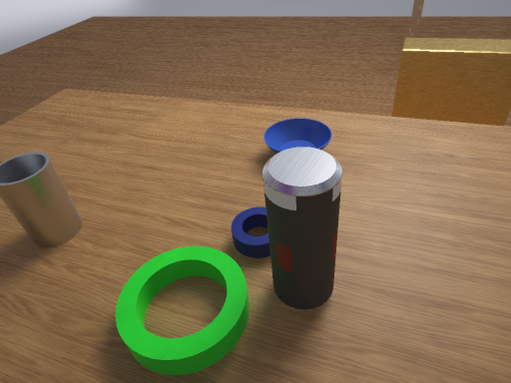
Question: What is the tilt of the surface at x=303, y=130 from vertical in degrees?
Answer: 42

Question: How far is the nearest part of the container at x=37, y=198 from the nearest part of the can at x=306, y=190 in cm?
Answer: 23.1

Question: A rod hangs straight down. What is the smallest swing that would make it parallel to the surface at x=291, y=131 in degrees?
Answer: 42

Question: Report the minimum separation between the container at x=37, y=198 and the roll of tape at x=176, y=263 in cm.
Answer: 12.0

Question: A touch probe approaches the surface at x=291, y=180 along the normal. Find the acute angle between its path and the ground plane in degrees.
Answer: 89

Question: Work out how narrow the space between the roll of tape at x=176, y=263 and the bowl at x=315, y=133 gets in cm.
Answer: 16.5

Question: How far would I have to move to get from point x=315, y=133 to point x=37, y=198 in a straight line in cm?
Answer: 34.1

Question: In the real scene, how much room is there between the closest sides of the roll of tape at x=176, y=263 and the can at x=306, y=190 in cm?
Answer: 2.3

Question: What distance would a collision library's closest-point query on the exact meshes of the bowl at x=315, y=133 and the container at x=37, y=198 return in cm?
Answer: 23.8

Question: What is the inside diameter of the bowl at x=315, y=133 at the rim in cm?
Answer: 8.6

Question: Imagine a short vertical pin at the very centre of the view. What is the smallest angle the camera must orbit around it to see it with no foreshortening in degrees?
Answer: 39

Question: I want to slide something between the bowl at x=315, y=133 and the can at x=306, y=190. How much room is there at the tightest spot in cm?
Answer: 14.6

